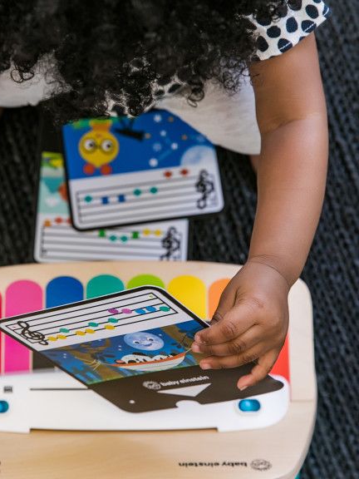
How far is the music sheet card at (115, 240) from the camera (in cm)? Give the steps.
Endpoints: (35, 221), (188, 221)
Actual span ≈ 12.9 cm
Span in pixels = 188 - 35 = 153 px
Focal length ≈ 1350 px
Depth = focal length * actual span / span in pixels = 1350 * 12.9 / 153 = 113.8 cm
